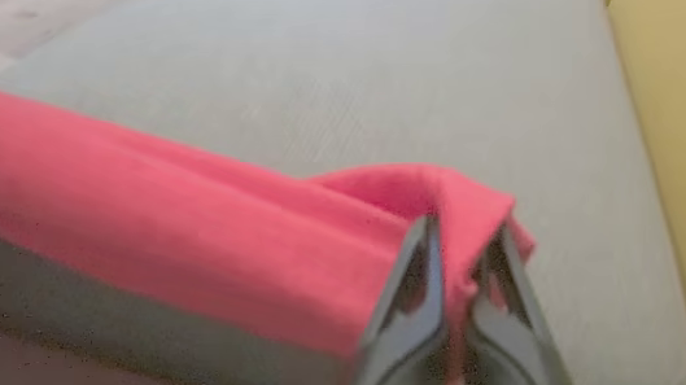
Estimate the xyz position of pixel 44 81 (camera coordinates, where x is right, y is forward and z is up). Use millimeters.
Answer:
(-201, 472, 77)

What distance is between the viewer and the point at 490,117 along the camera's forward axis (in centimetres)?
55.1

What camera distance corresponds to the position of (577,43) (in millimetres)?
791

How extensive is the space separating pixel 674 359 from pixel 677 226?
19.2cm

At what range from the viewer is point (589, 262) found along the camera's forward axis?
1.423 ft

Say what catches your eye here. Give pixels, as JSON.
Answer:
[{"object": "red-and-white cloth jersey", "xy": [70, 209]}]

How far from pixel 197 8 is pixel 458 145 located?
26.9 centimetres

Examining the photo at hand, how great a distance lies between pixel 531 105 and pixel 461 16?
0.185 metres

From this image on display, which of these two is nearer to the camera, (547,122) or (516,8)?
(547,122)

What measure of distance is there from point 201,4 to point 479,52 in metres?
0.275

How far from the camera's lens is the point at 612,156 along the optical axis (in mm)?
569

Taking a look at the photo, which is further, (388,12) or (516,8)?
(516,8)

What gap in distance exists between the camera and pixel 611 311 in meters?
0.405

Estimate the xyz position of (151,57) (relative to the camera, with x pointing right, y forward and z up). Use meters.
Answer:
(-0.142, 0.509, 0.102)

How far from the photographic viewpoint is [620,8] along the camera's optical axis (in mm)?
1082

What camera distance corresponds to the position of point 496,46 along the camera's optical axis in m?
0.685

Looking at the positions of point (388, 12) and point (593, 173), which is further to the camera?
point (388, 12)

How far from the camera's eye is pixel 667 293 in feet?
1.437
